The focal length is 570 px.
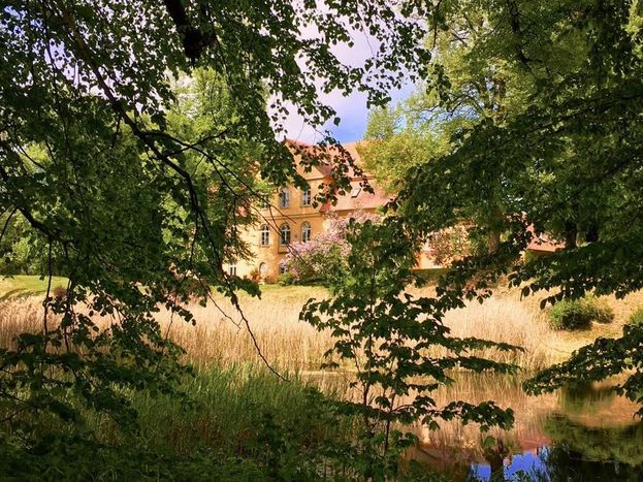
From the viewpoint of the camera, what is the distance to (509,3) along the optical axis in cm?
472

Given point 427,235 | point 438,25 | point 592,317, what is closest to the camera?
point 427,235

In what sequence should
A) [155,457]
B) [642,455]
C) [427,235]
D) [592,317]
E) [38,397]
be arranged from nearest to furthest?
1. [38,397]
2. [155,457]
3. [427,235]
4. [642,455]
5. [592,317]

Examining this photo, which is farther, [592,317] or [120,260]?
[592,317]

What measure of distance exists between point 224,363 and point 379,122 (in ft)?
71.2

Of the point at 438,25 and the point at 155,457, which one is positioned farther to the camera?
the point at 438,25

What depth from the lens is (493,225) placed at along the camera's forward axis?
4.05 meters

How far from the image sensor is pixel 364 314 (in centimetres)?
389

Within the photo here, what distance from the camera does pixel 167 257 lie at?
3.96 meters

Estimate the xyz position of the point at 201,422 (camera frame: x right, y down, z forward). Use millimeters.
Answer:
(-1254, 1902, 6021)

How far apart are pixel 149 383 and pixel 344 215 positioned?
100 ft

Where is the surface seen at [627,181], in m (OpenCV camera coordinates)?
(2.24, -0.44, 4.21)

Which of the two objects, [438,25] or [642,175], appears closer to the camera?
[642,175]

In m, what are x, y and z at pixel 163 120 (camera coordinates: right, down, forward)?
(-0.90, -0.68, 3.26)

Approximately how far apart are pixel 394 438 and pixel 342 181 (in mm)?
1919

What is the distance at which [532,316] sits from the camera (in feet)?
47.5

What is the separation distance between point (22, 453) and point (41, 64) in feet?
8.28

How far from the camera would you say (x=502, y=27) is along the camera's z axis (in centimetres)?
621

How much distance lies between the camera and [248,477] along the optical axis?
3661 mm

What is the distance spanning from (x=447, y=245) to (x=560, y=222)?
23.6m

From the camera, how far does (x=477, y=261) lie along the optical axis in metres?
3.93

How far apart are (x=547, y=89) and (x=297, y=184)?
178cm

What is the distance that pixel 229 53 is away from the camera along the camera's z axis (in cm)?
445
